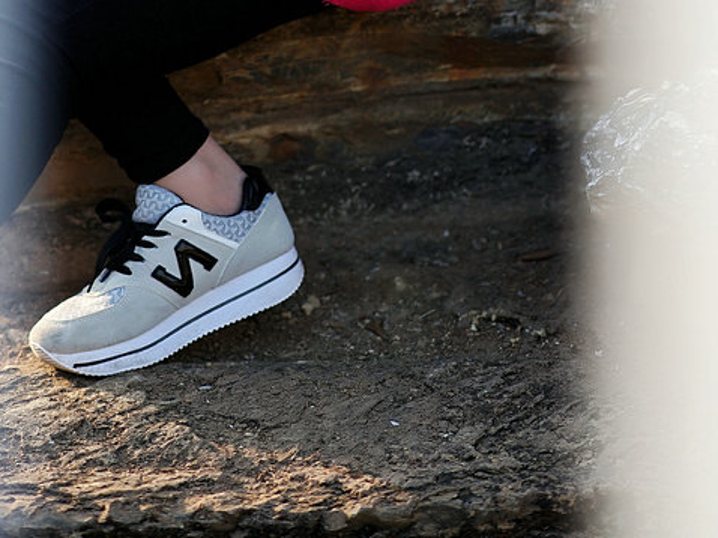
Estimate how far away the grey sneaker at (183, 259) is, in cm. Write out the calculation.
Opposite edges: (28, 342), (287, 215)
Real span across the view ~ 22.3 cm
Span in pixels = sqrt((287 - 28)**2 + (342 - 215)**2) = 288 px
Focal length ~ 6730 px
Distance from the camera = focal length * real span / span in pixels = 6730 * 22.3 / 288 = 521.1 cm
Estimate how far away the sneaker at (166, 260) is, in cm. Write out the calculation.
Opposite edges: (29, 341), (287, 215)
Real span across the view ~ 22.2 cm
Span in pixels = sqrt((287 - 29)**2 + (341 - 215)**2) = 287 px
Distance from the camera = focal length * real span / span in pixels = 6730 * 22.2 / 287 = 520.6 cm
